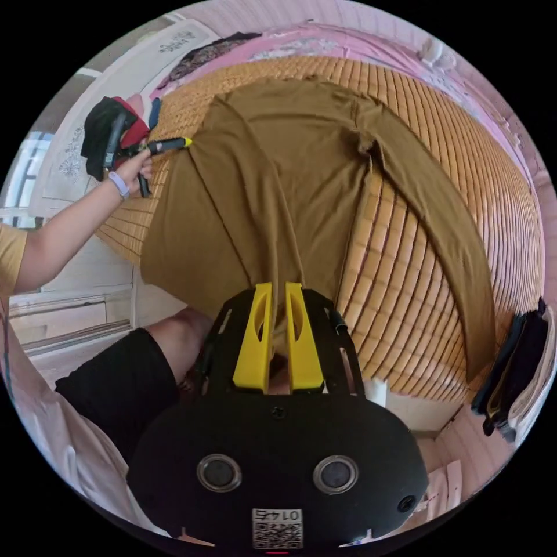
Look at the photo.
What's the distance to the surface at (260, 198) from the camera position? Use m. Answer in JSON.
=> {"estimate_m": 0.270}
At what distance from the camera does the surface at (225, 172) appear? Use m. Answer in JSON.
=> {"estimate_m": 0.285}
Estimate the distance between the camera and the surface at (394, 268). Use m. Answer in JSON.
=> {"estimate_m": 0.224}
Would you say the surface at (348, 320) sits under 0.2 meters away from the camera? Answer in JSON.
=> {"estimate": false}
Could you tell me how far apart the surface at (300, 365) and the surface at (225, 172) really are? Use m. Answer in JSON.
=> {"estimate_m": 0.370}
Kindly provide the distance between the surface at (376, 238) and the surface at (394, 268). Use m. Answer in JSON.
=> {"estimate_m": 0.058}
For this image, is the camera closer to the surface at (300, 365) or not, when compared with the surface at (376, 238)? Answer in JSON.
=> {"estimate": true}
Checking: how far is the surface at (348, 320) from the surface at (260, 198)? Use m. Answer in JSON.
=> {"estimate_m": 0.261}
